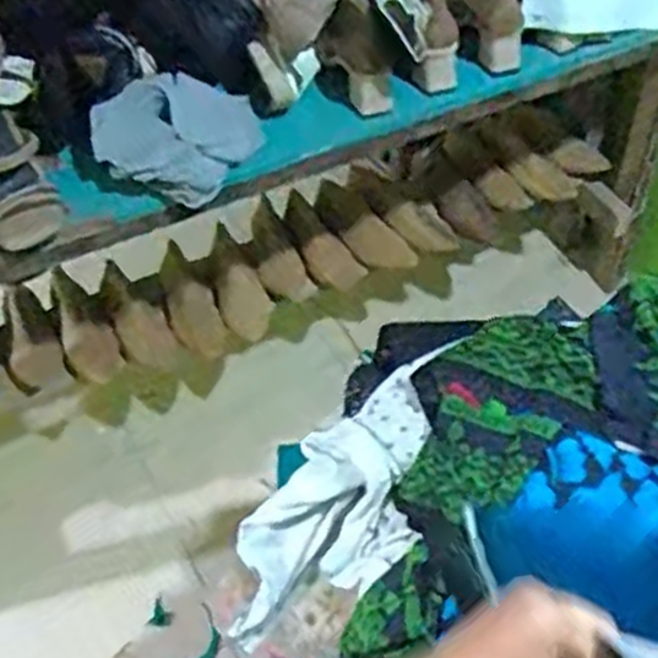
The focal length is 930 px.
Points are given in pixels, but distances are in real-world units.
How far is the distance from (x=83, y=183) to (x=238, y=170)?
183 mm

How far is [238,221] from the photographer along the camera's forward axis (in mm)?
1621

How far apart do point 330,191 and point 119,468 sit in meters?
0.616

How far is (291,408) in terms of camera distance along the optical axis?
1.614m

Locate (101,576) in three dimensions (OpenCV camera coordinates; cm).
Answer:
(-35.6, 38.8, 147.1)

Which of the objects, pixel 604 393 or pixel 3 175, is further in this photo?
pixel 3 175

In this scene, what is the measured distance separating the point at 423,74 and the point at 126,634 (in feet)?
3.023

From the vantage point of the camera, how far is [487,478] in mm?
825

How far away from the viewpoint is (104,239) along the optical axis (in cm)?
111.6

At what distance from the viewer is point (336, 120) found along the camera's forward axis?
1.244 metres

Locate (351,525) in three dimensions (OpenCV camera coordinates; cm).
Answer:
(2.2, 19.6, 92.7)

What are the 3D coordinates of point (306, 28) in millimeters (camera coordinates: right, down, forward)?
(-26, -369, 1164)

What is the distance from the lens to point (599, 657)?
0.458 meters

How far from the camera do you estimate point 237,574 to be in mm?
1423

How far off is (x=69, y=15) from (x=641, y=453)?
2.712ft

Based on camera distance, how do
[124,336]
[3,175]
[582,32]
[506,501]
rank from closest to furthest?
[506,501], [3,175], [582,32], [124,336]

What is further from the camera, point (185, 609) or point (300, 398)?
point (300, 398)

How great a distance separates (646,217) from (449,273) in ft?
1.300

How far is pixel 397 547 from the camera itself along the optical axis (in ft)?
2.867

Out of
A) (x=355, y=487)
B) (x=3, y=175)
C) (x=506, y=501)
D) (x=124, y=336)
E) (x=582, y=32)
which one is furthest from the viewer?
(x=124, y=336)

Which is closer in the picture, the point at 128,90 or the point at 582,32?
the point at 128,90

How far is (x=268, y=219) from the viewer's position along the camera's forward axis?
1.631 meters

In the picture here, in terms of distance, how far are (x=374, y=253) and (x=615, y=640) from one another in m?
1.162
